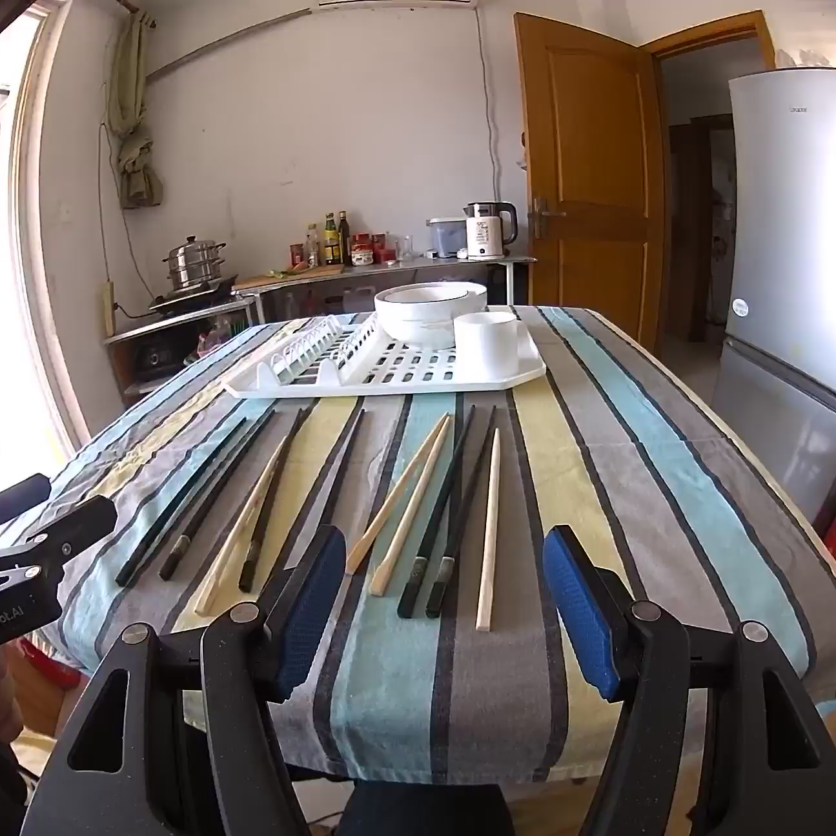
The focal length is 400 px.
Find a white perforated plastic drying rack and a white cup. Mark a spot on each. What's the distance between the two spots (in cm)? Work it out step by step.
White perforated plastic drying rack: pixel (363, 371), depth: about 47.1 cm
White cup: pixel (485, 336), depth: about 39.1 cm
Offset across the image: about 13.9 cm
Depth offset = 47.1 - 39.1 = 8.0 cm
Straight-line distance = sqrt(offset across the image^2 + depth offset^2) = sqrt(13.9^2 + 8.0^2) = 16.0 cm
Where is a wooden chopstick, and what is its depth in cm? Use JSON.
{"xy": [385, 569], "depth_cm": 21.1}
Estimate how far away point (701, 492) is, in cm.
25.0
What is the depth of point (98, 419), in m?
1.172
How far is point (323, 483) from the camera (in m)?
0.288
